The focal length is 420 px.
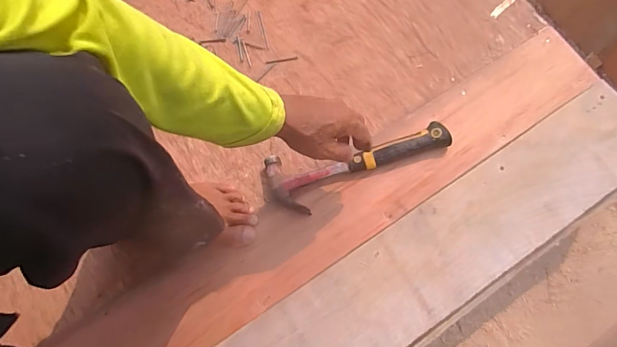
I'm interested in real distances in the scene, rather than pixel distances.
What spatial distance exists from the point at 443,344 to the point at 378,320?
0.279m

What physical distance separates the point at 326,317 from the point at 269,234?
14.4cm

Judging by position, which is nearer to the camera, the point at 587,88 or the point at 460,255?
the point at 460,255

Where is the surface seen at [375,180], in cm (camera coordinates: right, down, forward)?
(10.3, 1.1, 62.2)

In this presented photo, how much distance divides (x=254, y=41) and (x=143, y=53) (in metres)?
0.425

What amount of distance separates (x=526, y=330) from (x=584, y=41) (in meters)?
0.668

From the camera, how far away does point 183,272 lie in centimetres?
62.4

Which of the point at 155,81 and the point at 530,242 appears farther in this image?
the point at 530,242

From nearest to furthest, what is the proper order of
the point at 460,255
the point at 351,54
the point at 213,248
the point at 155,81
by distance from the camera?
the point at 155,81
the point at 460,255
the point at 213,248
the point at 351,54

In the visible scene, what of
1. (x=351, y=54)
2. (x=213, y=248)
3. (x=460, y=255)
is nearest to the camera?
(x=460, y=255)

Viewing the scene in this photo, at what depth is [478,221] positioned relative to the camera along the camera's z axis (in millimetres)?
575

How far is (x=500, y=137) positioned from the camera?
2.055ft

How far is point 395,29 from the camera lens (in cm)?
70.5

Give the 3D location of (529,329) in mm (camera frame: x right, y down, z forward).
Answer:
(407, 286, 732)

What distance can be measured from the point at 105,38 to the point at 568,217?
600 mm

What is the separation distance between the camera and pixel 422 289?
0.559 meters

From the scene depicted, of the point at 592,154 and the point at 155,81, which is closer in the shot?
the point at 155,81

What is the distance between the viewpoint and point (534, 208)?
574mm

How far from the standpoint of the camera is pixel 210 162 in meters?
0.672

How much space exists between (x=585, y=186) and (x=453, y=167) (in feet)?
0.629

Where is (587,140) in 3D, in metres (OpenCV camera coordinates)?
(0.432, -0.051, 0.606)

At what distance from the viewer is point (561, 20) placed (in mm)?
948

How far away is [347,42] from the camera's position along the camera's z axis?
70.9 centimetres
